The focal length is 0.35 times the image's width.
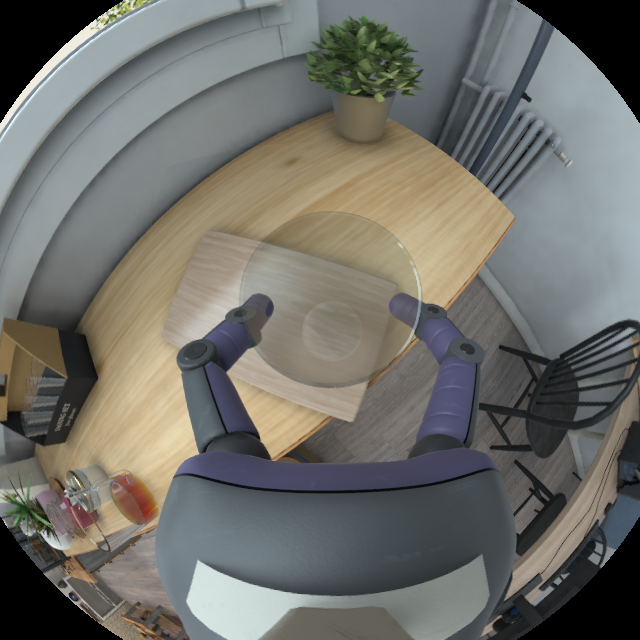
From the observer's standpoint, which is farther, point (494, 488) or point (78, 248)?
point (78, 248)

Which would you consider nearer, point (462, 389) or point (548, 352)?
point (462, 389)

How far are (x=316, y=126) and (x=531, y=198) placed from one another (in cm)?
86.9

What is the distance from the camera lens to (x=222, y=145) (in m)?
0.282

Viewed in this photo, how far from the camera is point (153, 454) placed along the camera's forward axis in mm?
226

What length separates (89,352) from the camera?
0.258 metres

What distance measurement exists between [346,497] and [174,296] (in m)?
0.319

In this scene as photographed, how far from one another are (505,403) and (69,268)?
5.862 feet

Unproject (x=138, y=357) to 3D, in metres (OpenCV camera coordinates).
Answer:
(-0.265, 0.055, 0.253)

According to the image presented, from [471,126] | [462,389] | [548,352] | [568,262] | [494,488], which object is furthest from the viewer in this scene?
[548,352]

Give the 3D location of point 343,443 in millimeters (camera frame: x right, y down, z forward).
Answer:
(114, 598, 980)

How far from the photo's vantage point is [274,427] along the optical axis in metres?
0.231

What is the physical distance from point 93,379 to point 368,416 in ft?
3.429

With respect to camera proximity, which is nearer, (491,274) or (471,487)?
(471,487)

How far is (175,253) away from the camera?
0.915 ft

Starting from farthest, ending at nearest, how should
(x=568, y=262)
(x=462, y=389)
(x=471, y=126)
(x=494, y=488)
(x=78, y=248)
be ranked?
(x=568, y=262)
(x=471, y=126)
(x=78, y=248)
(x=462, y=389)
(x=494, y=488)

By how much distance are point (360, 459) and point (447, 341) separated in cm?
111.2

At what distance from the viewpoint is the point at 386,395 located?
1.012m

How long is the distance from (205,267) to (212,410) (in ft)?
0.798

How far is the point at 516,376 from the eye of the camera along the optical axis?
3.190ft

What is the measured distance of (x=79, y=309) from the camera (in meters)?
0.271

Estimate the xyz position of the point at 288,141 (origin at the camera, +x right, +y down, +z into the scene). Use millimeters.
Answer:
(-56, -315, 310)

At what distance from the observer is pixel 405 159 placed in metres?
0.291
